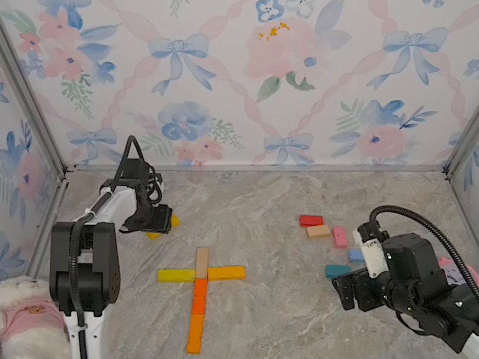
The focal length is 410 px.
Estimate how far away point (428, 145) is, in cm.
121.0
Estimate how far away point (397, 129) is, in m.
1.154
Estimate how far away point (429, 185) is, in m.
1.192
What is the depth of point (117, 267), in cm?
65.4
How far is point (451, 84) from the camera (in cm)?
104.7
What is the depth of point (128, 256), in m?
1.035
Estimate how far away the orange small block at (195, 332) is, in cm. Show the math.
Edges: (195, 312), (195, 353)
Actual size ≈ 8.9 cm
Apparent size = 353 - 312 = 41 px
Distance from the camera = focal length × actual size / apparent size = 410 × 8.9 / 41 = 89.0 cm
